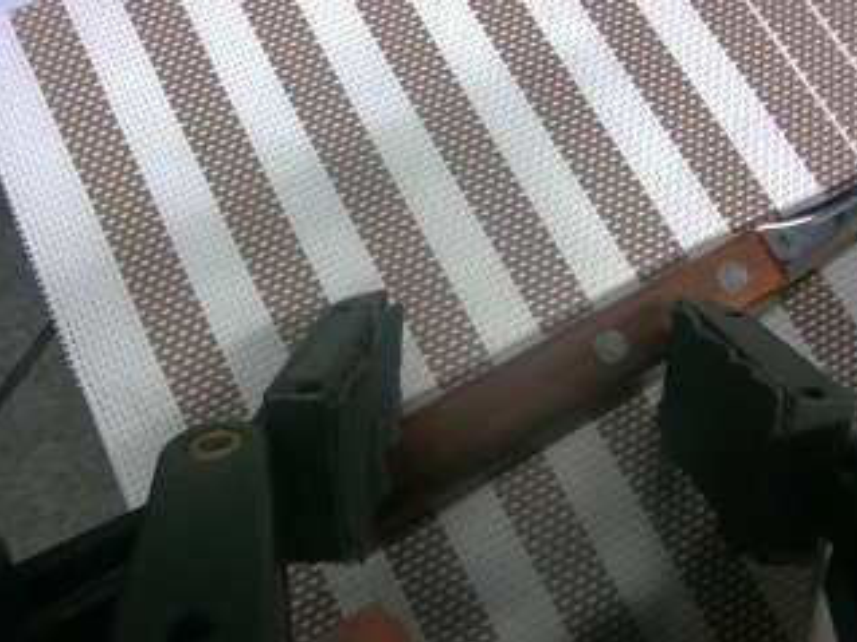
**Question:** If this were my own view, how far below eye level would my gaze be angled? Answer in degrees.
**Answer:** 78

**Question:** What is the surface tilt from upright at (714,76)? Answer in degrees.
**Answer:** 88

